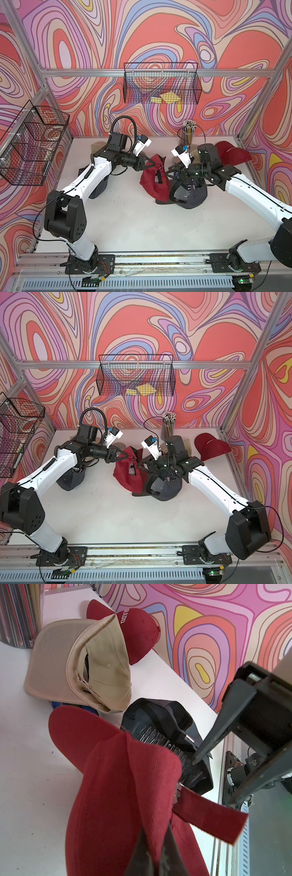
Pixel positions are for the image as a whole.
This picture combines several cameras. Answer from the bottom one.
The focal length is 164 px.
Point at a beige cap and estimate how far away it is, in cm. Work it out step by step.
Location: (81, 667)
Endpoints: (26, 674), (129, 661)
Span in the image = √((129 - 26)² + (674 - 661)²) = 104 px
True span ≈ 22.4 cm
Distance from the camera = focal length · true span / span in the image = 164 · 22.4 / 104 = 35.3 cm
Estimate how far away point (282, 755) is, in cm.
12.6
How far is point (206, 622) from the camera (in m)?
0.57
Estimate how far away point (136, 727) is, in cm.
34.7
